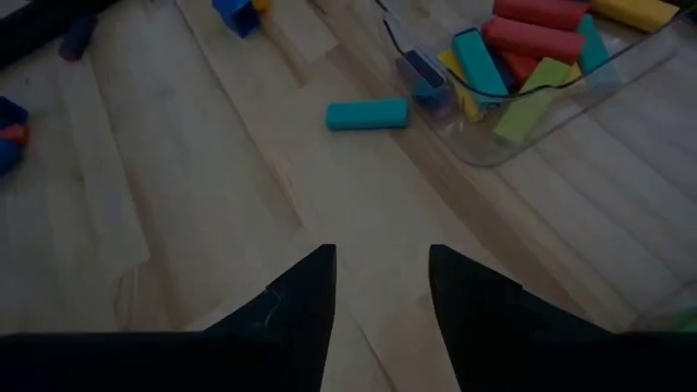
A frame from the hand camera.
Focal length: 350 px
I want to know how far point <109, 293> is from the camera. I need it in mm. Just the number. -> 323
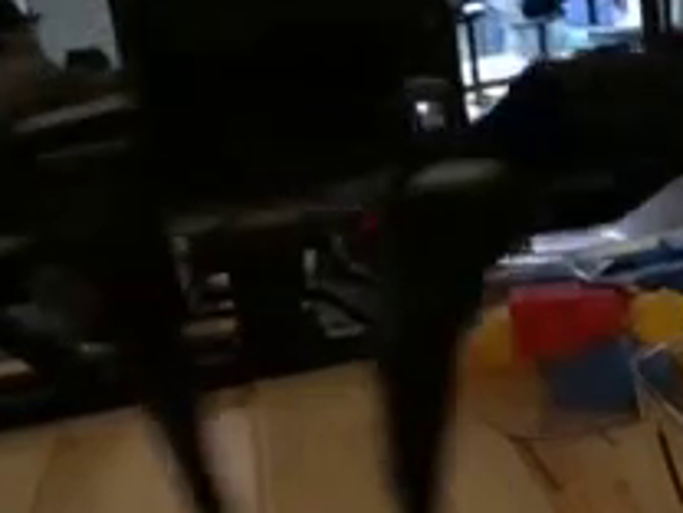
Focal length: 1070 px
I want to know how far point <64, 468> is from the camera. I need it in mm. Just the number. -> 655
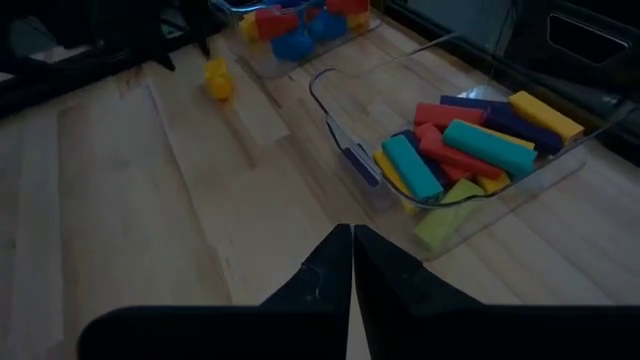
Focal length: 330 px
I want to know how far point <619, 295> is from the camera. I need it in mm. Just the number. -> 242
